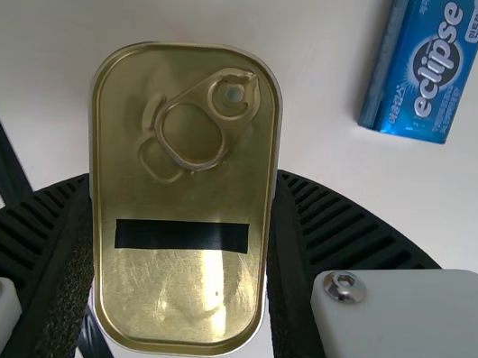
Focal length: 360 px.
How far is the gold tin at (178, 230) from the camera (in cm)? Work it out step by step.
True span ≈ 9.3 cm
Opposite edges: (171, 353), (189, 44)
Span in the image = √((189 - 171)² + (353 - 44)²) = 310 px
Distance from the camera = focal length × true span / span in the image = 360 × 9.3 / 310 = 10.8 cm
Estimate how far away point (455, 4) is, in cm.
15.7
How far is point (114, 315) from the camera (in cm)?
10.8
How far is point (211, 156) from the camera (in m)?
0.101
